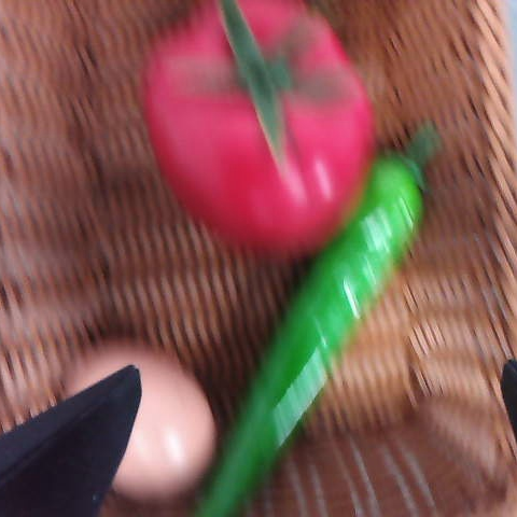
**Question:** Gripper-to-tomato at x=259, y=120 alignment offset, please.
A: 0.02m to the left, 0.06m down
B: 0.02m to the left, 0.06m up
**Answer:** B

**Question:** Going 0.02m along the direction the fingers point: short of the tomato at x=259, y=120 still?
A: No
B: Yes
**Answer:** B

